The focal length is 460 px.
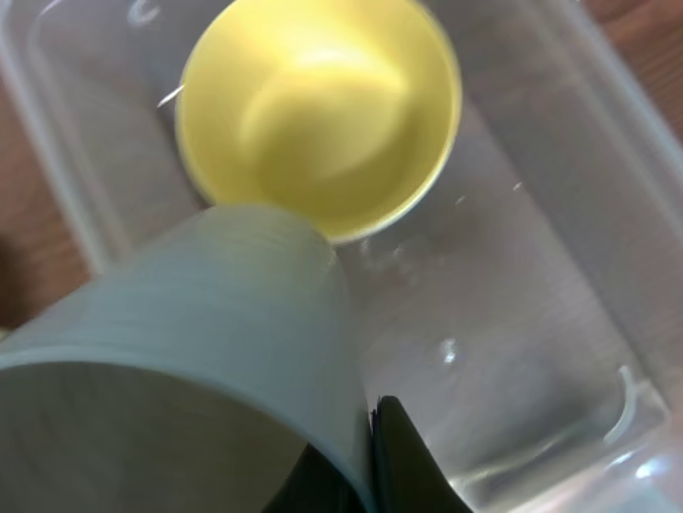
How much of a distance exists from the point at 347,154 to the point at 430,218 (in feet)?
0.181

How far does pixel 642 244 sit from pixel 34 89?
0.279 metres

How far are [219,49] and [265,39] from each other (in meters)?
0.023

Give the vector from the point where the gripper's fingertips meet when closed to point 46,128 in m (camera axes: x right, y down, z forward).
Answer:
(-0.109, -0.080, 0.075)

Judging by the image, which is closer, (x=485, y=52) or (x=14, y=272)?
(x=485, y=52)

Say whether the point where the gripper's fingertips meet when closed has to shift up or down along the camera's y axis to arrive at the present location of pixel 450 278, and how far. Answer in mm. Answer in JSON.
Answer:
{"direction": "up", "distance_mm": 22}

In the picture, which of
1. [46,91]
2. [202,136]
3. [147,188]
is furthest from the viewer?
[147,188]

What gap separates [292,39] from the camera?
22.7 centimetres

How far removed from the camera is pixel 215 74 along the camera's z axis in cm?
21.5

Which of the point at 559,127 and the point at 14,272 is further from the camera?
the point at 14,272

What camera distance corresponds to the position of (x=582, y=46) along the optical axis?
0.801ft

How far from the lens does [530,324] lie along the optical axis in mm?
234

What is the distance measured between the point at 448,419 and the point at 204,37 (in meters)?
0.216

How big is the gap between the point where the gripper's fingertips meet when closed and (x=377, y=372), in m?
0.150

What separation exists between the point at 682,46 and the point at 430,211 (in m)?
0.160

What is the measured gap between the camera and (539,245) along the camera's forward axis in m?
0.237

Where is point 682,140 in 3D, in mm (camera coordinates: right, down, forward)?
(177, -60, 232)

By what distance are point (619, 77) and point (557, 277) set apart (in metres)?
0.112

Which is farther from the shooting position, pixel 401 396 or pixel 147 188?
pixel 147 188

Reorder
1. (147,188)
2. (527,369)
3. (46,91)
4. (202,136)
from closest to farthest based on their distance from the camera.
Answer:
(46,91) < (202,136) < (527,369) < (147,188)

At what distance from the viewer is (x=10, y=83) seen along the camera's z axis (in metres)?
0.288

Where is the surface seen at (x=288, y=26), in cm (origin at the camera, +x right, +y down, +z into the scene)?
(-2.5, -10.9, 22.0)

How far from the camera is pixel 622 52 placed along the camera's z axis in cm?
24.1

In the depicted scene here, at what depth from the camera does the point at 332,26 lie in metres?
0.222

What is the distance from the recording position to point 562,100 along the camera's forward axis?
24.3 cm

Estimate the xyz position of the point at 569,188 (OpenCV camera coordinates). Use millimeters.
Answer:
(120, -35, 237)

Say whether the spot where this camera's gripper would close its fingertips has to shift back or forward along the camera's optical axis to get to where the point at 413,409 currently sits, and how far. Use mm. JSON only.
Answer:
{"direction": "forward", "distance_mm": 142}
